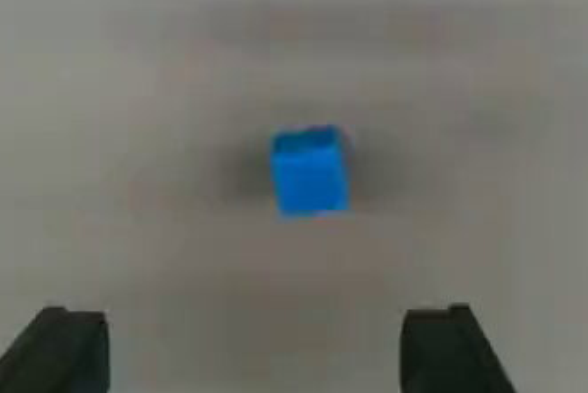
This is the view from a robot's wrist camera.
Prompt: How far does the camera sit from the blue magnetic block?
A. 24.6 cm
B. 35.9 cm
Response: B

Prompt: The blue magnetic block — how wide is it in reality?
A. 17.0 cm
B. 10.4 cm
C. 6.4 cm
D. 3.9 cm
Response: D

